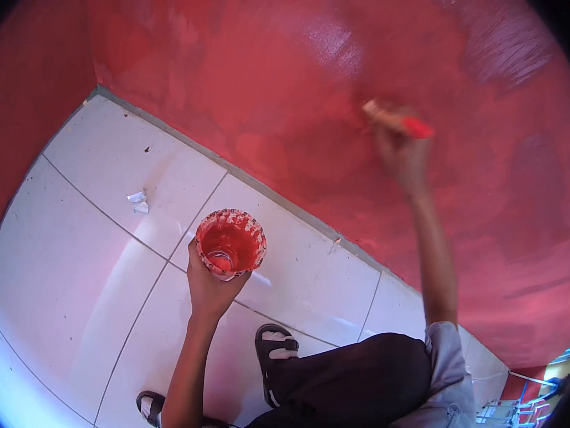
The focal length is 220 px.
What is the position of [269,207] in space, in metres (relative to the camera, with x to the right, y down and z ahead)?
(-0.041, -0.017, 0.598)

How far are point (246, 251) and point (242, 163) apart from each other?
0.321m

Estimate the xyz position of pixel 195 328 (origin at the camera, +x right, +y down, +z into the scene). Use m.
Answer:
(-0.131, 0.168, 0.273)

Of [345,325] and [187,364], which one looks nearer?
[187,364]

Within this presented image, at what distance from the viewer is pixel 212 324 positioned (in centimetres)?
27.6

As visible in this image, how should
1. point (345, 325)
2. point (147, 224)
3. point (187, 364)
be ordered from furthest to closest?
point (345, 325)
point (147, 224)
point (187, 364)

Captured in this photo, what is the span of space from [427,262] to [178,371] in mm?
412

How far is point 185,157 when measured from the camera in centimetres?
54.1

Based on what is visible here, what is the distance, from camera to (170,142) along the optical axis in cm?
53.6

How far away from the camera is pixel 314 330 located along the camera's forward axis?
54.7 cm

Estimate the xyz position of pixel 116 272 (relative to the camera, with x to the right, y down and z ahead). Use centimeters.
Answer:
(-107.6, 36.7, 107.0)

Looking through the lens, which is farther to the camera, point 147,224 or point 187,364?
point 147,224

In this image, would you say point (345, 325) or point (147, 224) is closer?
point (147, 224)

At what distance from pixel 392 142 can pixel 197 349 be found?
1.288 feet

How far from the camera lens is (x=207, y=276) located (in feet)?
0.916

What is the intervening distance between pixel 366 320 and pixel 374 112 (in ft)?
2.023

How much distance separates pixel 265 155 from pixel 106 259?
4.327 feet

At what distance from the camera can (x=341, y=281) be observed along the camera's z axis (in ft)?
2.054

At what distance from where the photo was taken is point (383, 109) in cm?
24.1

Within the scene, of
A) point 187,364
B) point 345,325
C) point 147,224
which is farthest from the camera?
point 345,325

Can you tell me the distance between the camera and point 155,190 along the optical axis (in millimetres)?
490

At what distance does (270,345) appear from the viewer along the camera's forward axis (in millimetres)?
460

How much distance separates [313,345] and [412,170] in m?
0.500
